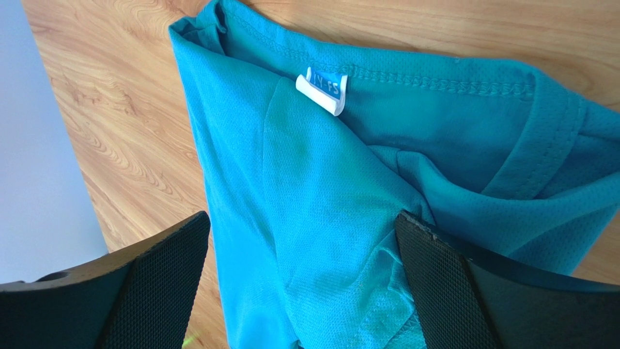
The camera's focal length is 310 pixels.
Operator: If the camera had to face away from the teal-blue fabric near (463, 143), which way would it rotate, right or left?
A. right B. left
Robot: B.
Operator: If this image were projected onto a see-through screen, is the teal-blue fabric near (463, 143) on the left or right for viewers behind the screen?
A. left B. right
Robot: A.
